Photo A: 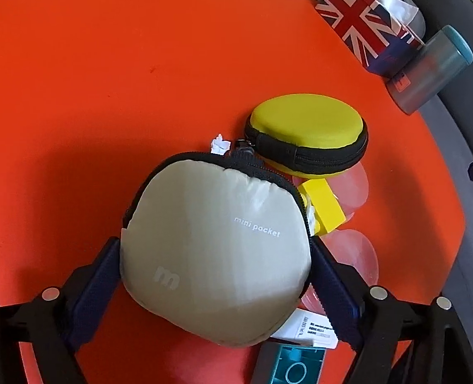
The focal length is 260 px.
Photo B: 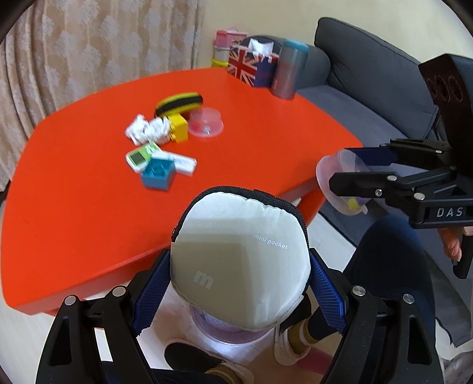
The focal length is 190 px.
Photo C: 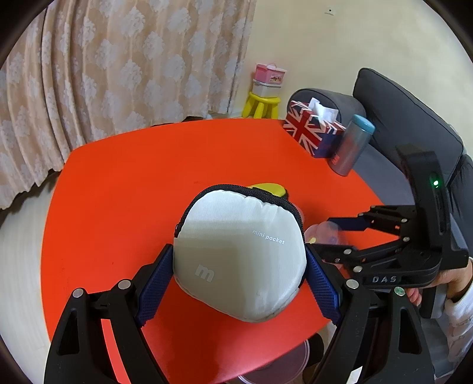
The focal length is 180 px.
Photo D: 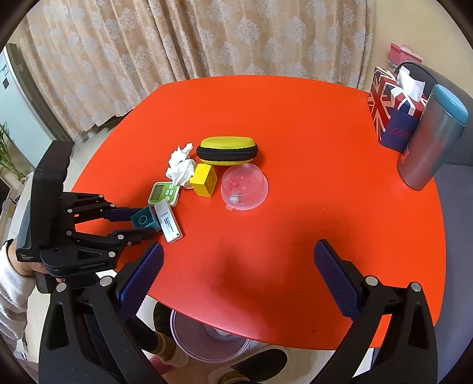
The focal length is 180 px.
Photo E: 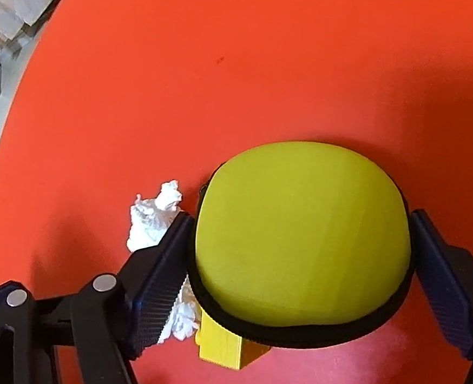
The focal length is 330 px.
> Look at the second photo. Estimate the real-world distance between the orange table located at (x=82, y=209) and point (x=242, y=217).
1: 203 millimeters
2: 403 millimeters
1
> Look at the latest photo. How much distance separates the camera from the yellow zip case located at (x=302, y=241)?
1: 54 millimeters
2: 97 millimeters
2
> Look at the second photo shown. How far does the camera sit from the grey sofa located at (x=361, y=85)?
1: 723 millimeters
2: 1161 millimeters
1
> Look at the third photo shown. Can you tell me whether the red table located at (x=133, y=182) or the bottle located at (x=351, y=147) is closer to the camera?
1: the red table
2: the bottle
1
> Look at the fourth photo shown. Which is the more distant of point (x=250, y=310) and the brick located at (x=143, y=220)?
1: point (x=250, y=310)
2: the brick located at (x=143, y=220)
2
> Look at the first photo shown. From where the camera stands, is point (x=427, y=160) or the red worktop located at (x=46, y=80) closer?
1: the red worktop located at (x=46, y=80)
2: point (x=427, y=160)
1
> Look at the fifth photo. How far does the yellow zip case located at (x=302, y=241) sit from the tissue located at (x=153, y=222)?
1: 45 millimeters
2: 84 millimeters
2
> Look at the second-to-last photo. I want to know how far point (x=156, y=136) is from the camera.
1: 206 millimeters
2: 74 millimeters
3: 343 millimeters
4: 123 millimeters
3
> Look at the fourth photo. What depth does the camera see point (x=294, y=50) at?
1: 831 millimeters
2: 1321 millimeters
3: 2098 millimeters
1
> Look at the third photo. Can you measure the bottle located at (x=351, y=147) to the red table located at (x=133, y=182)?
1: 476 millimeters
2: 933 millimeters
1
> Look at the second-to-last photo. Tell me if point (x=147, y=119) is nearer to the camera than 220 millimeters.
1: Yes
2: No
2
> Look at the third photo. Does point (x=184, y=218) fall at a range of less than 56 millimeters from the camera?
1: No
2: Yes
1
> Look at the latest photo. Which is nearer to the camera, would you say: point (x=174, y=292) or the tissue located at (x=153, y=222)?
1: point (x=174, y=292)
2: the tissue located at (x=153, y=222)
1
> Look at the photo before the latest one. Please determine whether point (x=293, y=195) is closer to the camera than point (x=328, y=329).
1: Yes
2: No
2
